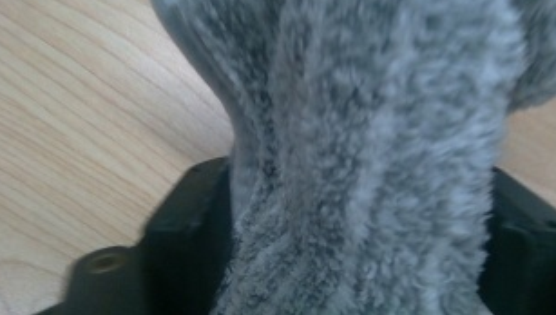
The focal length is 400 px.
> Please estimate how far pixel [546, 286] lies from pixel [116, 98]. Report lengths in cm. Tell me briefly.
approx 14.5cm
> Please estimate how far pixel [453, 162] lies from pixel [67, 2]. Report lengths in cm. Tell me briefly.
approx 16.6cm
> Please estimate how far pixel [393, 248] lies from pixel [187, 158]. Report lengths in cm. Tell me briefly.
approx 9.1cm
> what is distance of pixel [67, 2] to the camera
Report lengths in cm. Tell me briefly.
Pixel [67, 2] sits about 16.7cm away.
